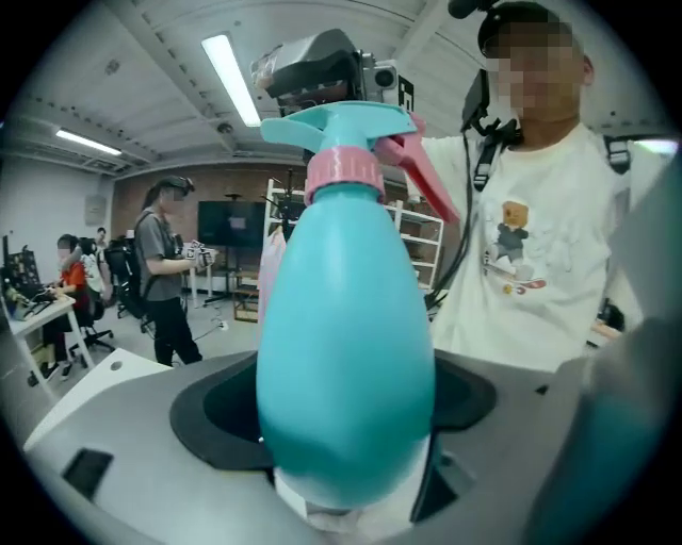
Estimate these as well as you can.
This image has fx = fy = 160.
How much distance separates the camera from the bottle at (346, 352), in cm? Approx. 5.4 cm
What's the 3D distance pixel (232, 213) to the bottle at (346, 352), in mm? Approx. 3271 mm
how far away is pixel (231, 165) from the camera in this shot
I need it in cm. Approx. 257.8 cm
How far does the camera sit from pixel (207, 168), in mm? Approx. 2482 mm
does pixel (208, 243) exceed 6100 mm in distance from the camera No
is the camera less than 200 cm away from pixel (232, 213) No
